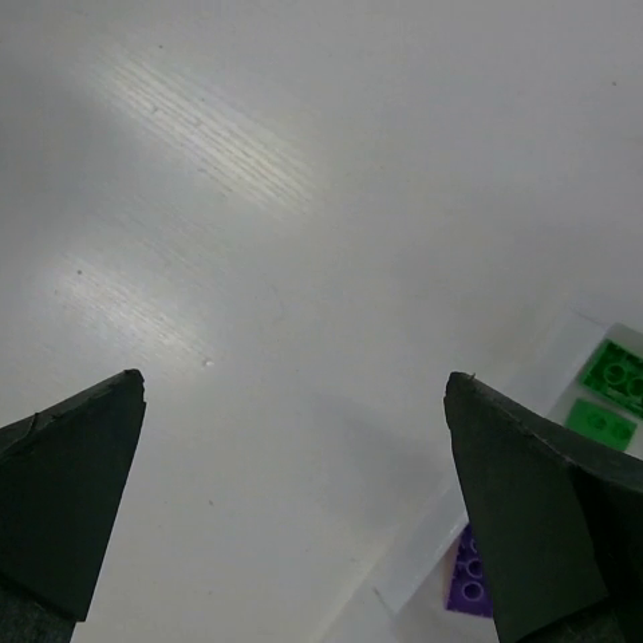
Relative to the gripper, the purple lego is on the right.
